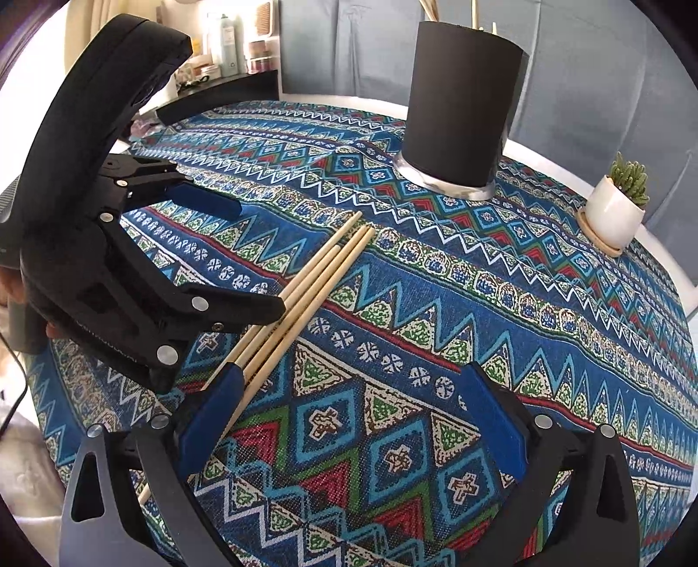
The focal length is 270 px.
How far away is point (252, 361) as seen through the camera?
0.122m

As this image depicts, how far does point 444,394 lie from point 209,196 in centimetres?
19.4

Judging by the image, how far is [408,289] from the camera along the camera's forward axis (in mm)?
160

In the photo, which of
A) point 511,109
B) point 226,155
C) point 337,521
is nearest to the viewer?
point 337,521

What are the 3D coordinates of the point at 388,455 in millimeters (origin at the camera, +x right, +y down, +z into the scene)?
(17, 75, 99)

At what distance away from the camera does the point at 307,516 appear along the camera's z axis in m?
0.080

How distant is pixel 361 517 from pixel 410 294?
123mm

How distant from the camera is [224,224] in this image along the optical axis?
0.192 m

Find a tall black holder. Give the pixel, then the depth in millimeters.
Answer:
[462,108], 176 millimeters

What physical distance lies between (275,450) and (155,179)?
0.541 ft

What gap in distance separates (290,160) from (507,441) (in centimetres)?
29.9

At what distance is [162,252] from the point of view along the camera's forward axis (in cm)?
17.4

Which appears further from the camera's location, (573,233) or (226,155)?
(226,155)

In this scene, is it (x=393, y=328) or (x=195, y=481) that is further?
(x=393, y=328)

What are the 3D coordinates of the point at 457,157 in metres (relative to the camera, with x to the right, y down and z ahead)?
(0.098, -0.115, 0.210)

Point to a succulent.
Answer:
[614, 213]

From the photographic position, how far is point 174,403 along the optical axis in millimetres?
105

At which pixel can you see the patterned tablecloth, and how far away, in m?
(501, 314), 0.150 m

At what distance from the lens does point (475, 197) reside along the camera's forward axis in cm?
23.3

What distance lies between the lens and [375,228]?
0.194 meters
